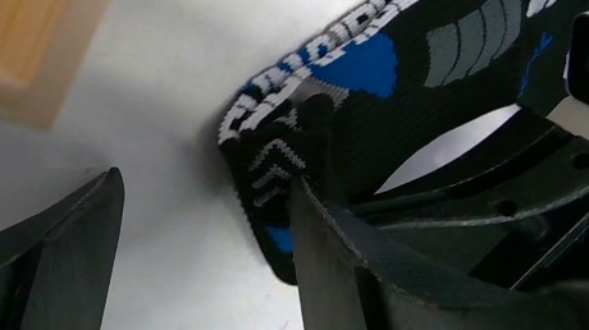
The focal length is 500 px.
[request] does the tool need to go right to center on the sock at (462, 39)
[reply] Yep.
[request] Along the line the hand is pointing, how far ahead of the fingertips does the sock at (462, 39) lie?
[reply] 0.083 meters.
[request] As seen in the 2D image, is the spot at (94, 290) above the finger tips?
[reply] Nope.
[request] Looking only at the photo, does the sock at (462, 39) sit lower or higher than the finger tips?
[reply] Higher.
